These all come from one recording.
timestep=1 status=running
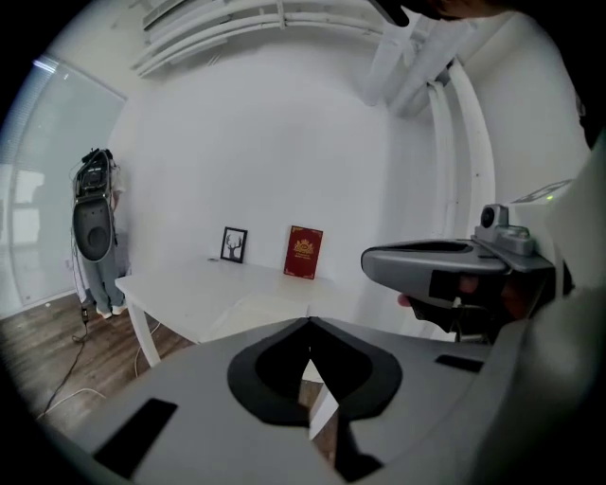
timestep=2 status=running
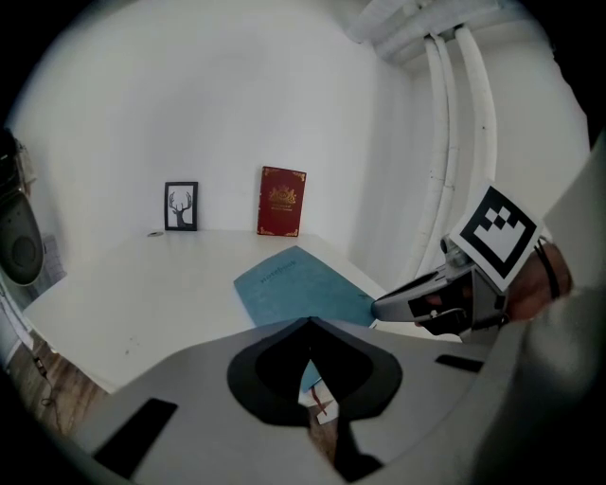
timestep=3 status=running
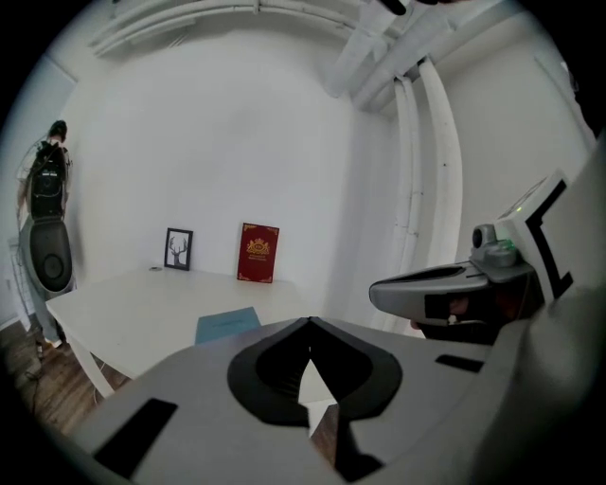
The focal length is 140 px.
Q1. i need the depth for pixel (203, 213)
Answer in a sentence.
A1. The estimated depth of pixel (203, 213) from the camera is 24.2 inches.

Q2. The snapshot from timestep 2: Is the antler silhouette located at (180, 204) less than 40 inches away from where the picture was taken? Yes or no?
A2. yes

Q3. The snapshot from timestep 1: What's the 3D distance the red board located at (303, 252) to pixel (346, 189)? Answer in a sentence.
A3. Measured in 3D, the distance from the red board located at (303, 252) to pixel (346, 189) is 16.9 inches.

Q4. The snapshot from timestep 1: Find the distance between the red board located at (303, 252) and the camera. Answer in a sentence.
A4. The red board located at (303, 252) appears at a camera distance of 29.9 inches.

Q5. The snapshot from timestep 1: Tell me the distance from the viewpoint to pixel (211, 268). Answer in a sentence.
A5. Pixel (211, 268) sits 25.0 inches from the camera.

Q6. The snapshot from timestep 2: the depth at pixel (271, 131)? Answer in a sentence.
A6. Along the camera's viewing axis, pixel (271, 131) is 19.1 inches out.

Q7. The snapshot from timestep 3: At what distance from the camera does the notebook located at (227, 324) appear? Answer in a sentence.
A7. The camera is separated from the notebook located at (227, 324) by 11.6 inches.

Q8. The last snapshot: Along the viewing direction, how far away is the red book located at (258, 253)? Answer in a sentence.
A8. The red book located at (258, 253) appears at a camera distance of 25.6 inches.

